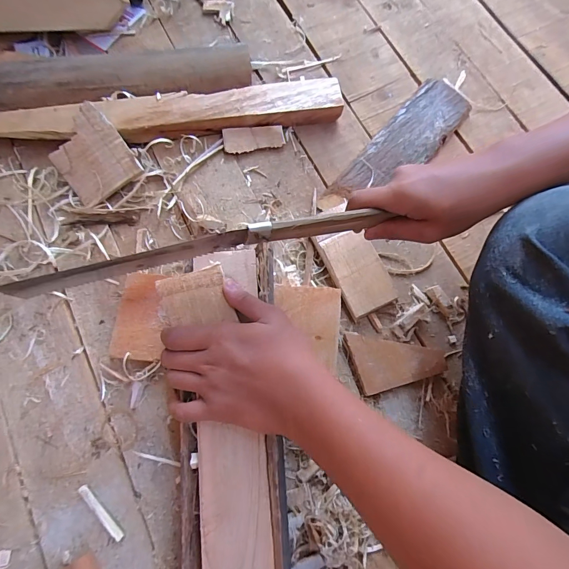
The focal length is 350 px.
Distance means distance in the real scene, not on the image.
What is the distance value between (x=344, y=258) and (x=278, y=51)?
1.122 ft

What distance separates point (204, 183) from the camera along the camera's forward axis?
0.449 meters

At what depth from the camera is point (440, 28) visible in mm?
534

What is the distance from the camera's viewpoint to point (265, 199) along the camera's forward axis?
44.6cm

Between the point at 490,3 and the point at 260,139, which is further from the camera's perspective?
the point at 490,3

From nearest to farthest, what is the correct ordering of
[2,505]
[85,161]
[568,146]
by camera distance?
[568,146], [2,505], [85,161]

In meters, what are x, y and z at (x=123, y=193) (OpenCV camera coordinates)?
(-0.203, -0.115, 0.443)

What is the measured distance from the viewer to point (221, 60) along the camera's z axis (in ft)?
1.556

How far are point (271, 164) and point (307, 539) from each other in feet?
1.394

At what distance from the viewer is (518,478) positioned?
10.49 inches

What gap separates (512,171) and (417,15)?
415 millimetres

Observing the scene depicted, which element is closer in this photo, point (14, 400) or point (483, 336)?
point (483, 336)

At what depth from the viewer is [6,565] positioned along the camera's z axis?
320 millimetres

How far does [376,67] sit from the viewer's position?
51.2 centimetres

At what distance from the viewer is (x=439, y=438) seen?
0.370 m

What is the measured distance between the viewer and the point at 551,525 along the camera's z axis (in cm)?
19.1

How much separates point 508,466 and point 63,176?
54.5cm

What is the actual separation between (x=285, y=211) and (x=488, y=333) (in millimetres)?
263

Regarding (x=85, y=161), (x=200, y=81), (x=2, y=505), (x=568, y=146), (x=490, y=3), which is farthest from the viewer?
(x=490, y=3)

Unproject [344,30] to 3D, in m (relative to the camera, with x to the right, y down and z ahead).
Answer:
(0.091, -0.383, 0.528)

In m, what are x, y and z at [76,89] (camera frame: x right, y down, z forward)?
(-0.269, -0.252, 0.454)

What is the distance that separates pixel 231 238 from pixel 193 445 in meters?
0.187

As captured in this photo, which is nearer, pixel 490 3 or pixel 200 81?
pixel 200 81
